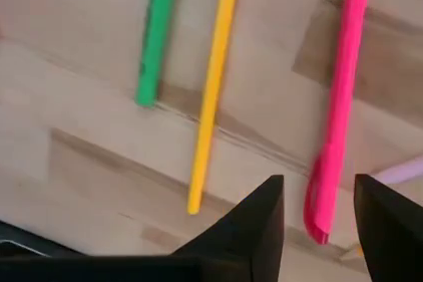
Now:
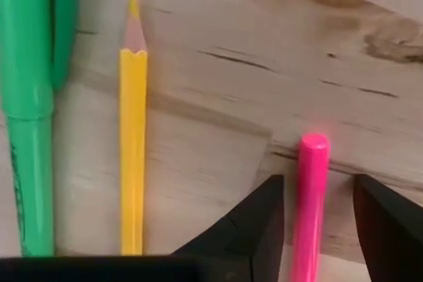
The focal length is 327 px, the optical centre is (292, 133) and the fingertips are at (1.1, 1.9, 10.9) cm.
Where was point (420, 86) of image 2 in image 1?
out of view
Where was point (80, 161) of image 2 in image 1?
[191, 2]
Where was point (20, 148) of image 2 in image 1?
out of view
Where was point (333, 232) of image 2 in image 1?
[364, 76]
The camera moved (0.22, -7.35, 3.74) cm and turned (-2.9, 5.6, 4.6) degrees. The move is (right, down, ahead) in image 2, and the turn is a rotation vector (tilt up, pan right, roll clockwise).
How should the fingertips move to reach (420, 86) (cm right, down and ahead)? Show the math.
Same point in image 1: out of view, so can't triangulate
Estimated depth ≈ 9.6 cm
Right of the camera = (x - centre x) * depth / focal length = (420 - 292) * 9.6 / 327 = 3.8 cm
Down from the camera = (y - centre y) * depth / focal length = (86 - 133) * 9.6 / 327 = -1.4 cm
Offset = (right, down, depth) - fingertips = (3.8, -1.4, 9.6) - (1.1, 1.9, 10.9) = (2.7, -3.3, -1.3) cm
Between the fingers? no
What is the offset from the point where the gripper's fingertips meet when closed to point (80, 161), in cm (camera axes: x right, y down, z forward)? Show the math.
Same point in image 1: (191, 2)
Lens distortion: small
Without the rotation = (191, 2) rotated by (2.9, -5.6, -4.6) degrees = (140, -13)
Disparity in y = -13 - 161 = -174 px
Pixels from centre = -13 - 133 = -146 px
Depth = (focal length * move down - pixels from centre * move ahead) / disparity = (327 * (-7.35) - (-146) * 3.74) / (-174) = (-2403.45 - (-546.04)) / (-174) = -1857.41 / (-174) = 10.7 cm
Right of the camera = (x - centre x) * depth / focal length = (80 - 292) * 10.7 / 327 = -6.9 cm
Down from the camera = (y - centre y) * depth / focal length = (161 - 133) * 10.7 / 327 = 0.9 cm
Offset = (right, down, depth) - fingertips = (-6.9, 0.9, 10.7) - (1.1, 1.9, 10.9) = (-8.0, -1.0, -0.2) cm
Between the fingers? no
